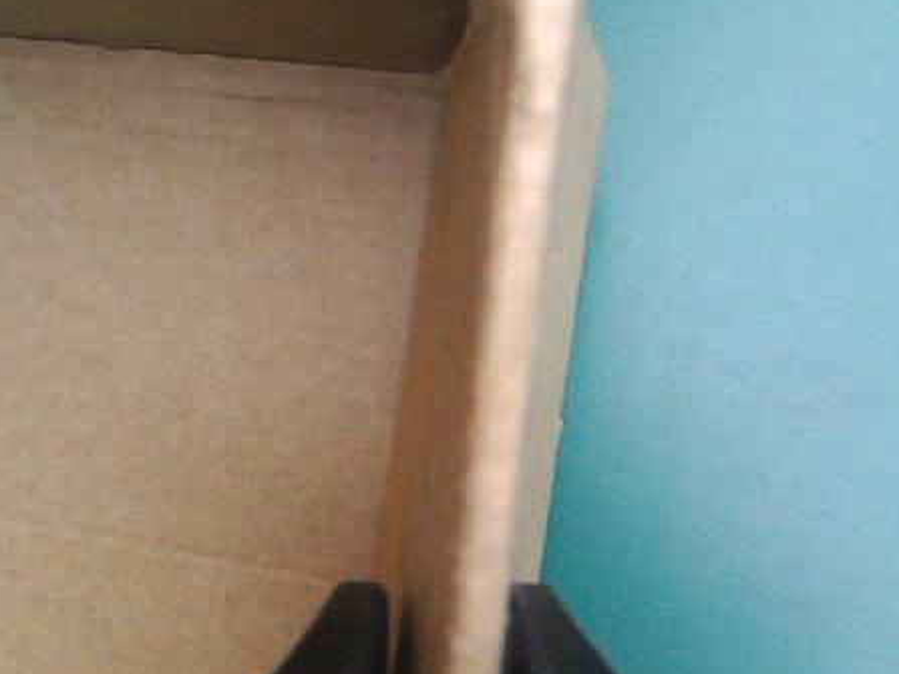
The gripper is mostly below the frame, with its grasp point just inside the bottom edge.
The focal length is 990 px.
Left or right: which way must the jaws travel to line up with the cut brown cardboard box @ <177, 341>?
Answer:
Left.
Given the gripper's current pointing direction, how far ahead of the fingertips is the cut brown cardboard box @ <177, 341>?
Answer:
8.9 centimetres.
